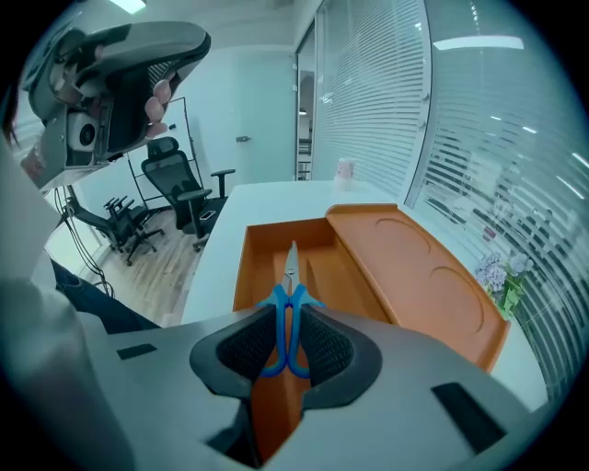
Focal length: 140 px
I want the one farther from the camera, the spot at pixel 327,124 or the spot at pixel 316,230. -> Probably the spot at pixel 327,124.
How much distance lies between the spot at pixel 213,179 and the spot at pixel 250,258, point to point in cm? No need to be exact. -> Roughly 240 centimeters in a straight line.
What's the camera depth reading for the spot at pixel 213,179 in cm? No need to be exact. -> 201 centimeters, roughly.
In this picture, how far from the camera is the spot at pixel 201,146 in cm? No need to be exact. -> I'd estimate 166 centimeters.
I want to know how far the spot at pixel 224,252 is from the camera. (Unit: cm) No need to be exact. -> It's 23 centimeters away.
